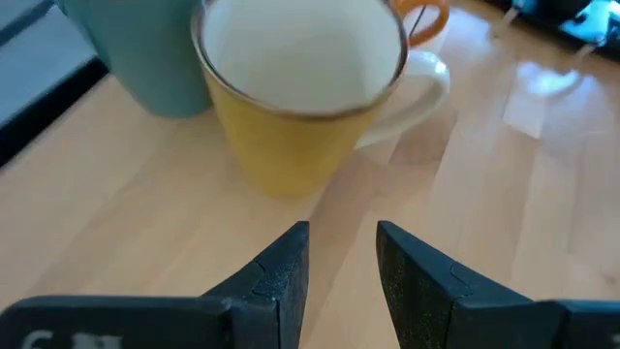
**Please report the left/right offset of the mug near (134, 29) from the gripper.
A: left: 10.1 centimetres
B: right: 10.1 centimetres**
A

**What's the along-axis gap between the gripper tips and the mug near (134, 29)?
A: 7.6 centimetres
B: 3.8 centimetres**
A

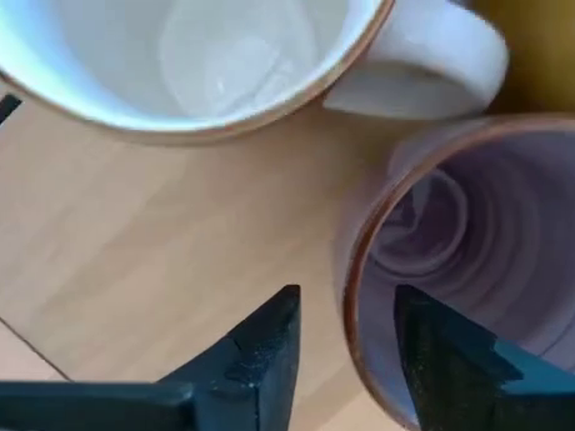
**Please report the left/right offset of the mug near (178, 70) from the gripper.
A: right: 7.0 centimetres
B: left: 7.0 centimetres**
B

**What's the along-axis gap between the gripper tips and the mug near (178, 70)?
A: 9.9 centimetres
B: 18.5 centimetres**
A

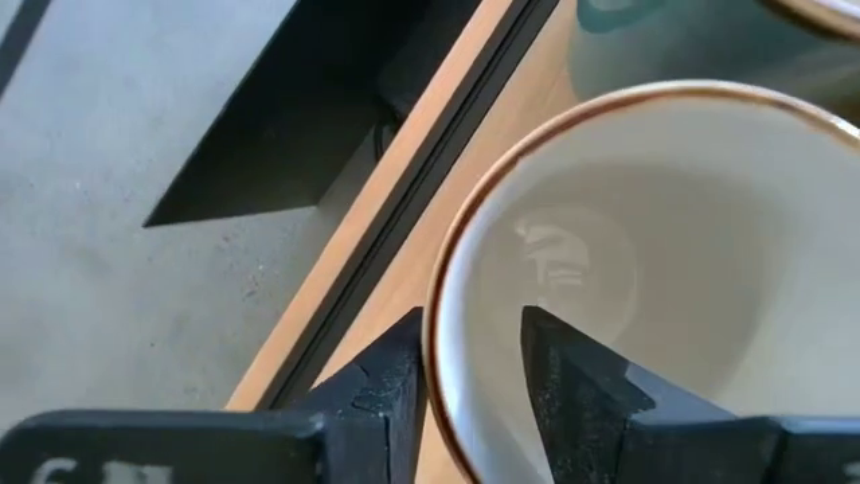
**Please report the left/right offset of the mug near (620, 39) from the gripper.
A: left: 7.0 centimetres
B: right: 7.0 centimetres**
B

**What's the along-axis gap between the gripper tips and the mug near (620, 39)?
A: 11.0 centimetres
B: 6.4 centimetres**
A

